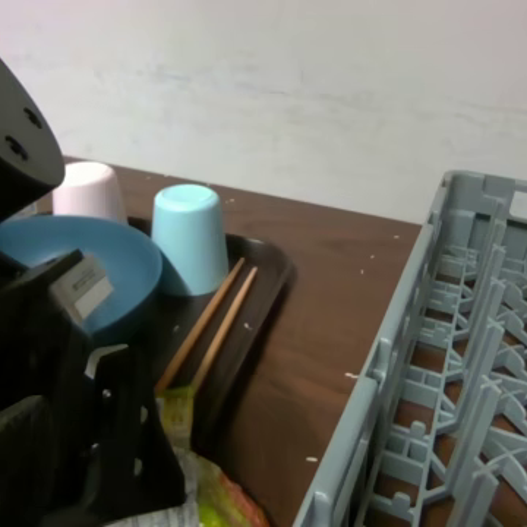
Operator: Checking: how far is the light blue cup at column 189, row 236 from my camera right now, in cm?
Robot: 41 cm
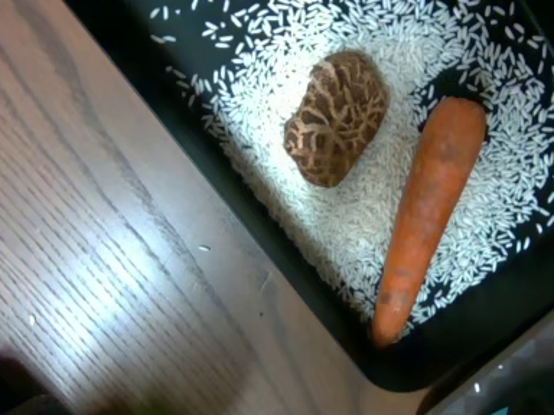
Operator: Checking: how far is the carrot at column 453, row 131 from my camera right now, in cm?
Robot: 22 cm
